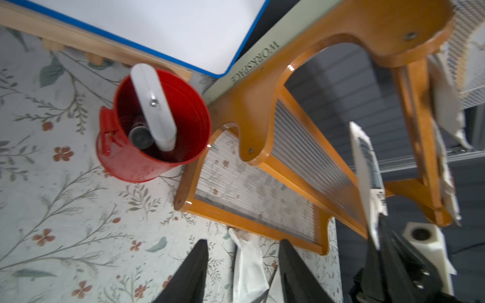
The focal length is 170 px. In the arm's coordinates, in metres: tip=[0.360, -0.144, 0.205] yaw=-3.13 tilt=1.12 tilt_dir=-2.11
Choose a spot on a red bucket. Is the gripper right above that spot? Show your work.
Red bucket: pixel (190, 116)
Where the gripper would land: (132, 237)
Gap right in the image ≈ 0.014 m
Gap up in the image ≈ 0.138 m
Image right, in the arm's axes = (cos(yaw), sin(yaw)) = (cos(-3.13), sin(-3.13)) = (-1.000, -0.012)
Image up, in the arm's axes = (-sin(yaw), cos(yaw)) = (0.012, -1.000)
Move = gap right · image right + gap up · image up = 0.014 · (-1.000, -0.012) + 0.138 · (0.012, -1.000) = (-0.012, -0.138) m
New position = tip + move = (0.360, -0.144) + (-0.012, -0.138) = (0.348, -0.282) m
Distance to move = √((-0.012)² + (-0.138)²) = 0.139 m
Lined up (within 0.02 m)? 0.139 ≥ 0.02, so no
